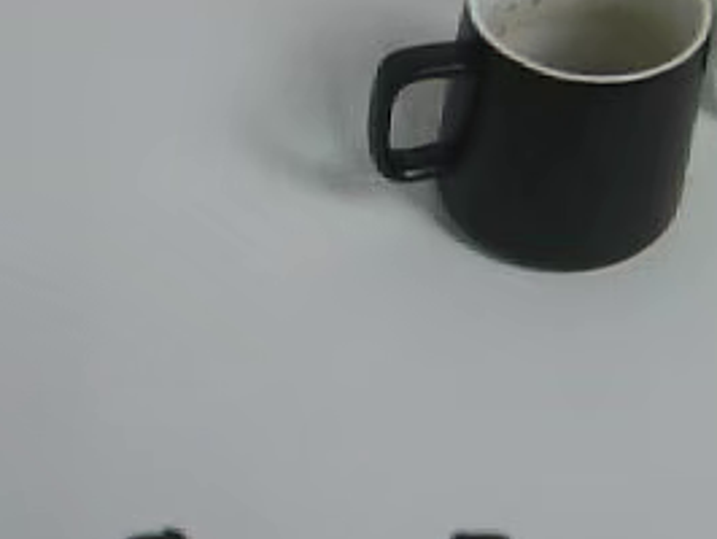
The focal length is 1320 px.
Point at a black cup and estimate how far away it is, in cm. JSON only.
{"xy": [580, 101], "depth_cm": 42.3}
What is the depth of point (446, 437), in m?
0.429
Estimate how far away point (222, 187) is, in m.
0.508
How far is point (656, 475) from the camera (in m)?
0.418
